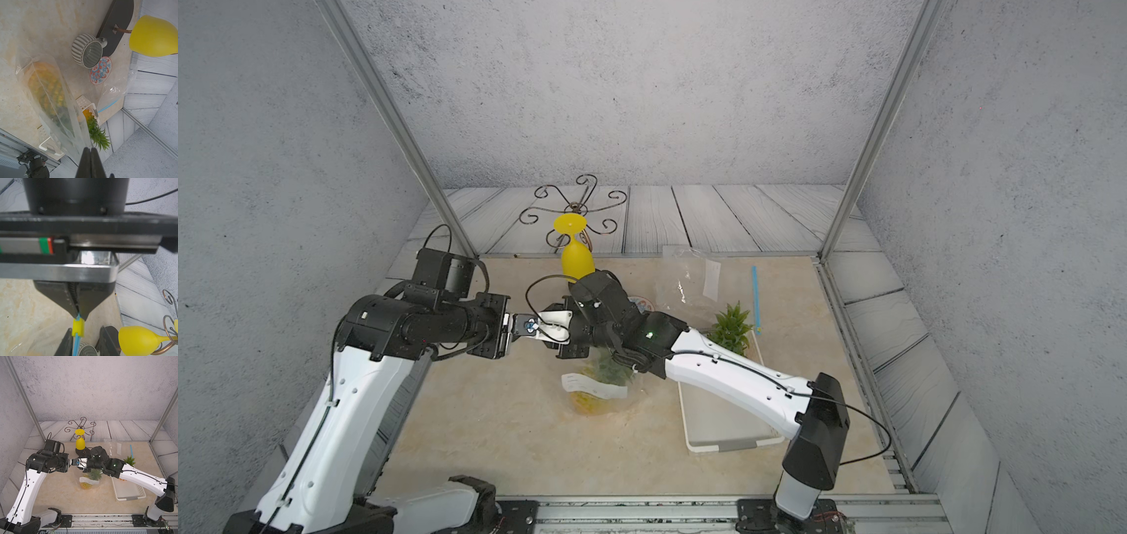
Query: So how far away from us is the patterned coaster at <100, 70> in this picture? Answer in millimeters. No need to be exact. Answer in a sentence.
Result: The patterned coaster at <100, 70> has a depth from the camera of 452 mm.
Query: Given the spot at <171, 43> and the spot at <145, 107>, return the one closer to the camera. Answer in a sentence.
Result: In the comparison between the spot at <171, 43> and the spot at <145, 107>, the closer to the camera is the spot at <171, 43>.
Query: Is the spot at <116, 68> set back farther from the camera than the spot at <16, 53>? (Y/N)
Result: Y
Query: please estimate depth for the spot at <84, 38>
Answer in millimeters. No need to be exact. Answer in a sentence.
Result: Seen from the camera, the spot at <84, 38> lies at a depth of 318 mm.
Query: What's the spatial distance between the spot at <116, 68> and the patterned coaster at <100, 70>? Answer in millimeters. No need to be exact. Answer in a sentence.
Result: distance from the spot at <116, 68> to the patterned coaster at <100, 70> is roughly 169 mm
